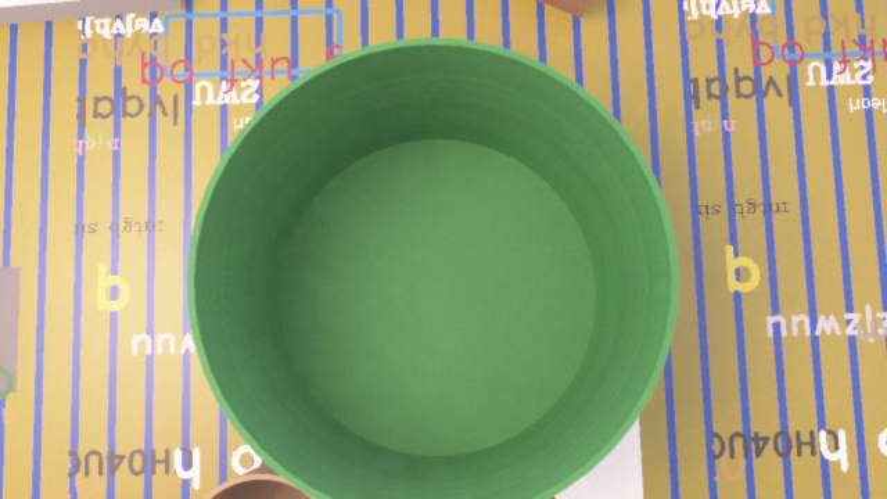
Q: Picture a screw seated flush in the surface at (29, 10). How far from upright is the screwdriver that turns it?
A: Approx. 88°.
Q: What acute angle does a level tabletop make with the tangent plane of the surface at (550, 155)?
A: Approx. 83°.
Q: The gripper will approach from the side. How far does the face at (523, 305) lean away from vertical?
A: Approx. 90°.
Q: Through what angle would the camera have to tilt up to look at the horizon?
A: Approx. 83°.
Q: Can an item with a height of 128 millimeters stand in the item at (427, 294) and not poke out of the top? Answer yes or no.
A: No.
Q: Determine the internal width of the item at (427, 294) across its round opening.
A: Approx. 137 millimeters.
